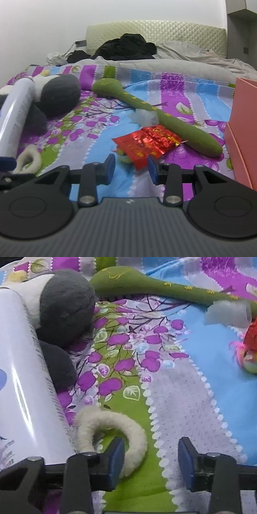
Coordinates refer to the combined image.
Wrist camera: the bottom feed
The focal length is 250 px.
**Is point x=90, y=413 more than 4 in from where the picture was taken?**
yes

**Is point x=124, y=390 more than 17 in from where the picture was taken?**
no

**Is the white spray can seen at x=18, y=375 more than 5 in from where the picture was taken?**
yes

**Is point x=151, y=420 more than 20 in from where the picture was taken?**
no

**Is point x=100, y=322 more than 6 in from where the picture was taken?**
yes

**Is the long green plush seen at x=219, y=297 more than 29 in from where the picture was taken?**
no

